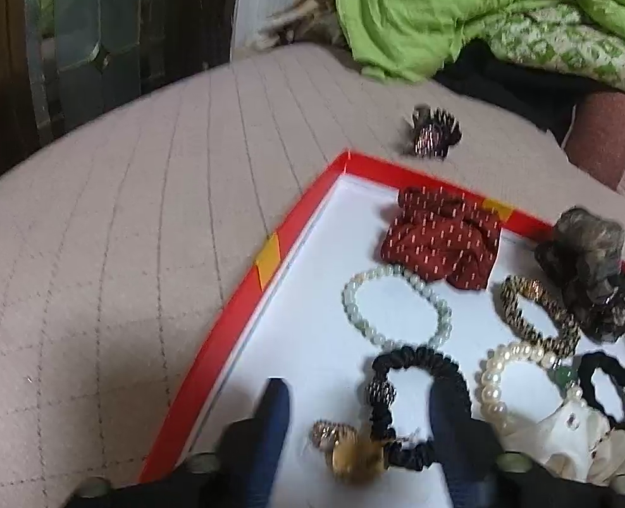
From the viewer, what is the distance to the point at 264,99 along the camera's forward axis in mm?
441

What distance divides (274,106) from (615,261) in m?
0.38

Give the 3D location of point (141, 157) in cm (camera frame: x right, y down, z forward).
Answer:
(-15.1, -8.6, 31.0)

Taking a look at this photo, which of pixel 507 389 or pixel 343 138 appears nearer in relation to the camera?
pixel 507 389

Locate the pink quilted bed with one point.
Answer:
(47,276)

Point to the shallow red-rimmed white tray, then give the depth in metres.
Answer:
(237,334), 0.172 metres

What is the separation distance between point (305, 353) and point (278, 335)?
16mm

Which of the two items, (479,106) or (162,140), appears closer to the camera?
(162,140)

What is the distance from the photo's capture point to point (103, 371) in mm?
159

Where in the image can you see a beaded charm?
[420,403]

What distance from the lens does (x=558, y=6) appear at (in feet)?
1.57

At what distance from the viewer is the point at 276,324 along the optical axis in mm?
189

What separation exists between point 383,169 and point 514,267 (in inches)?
4.81

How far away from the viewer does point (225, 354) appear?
0.16 meters

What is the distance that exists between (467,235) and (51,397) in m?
0.24

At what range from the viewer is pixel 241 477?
0.244ft

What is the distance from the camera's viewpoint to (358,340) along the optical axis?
185 millimetres

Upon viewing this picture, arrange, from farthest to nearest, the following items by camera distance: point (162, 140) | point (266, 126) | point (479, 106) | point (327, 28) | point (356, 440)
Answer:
point (327, 28) → point (479, 106) → point (266, 126) → point (162, 140) → point (356, 440)

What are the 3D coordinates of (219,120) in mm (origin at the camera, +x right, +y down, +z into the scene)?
(-99, -140, 383)

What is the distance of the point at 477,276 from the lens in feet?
0.70
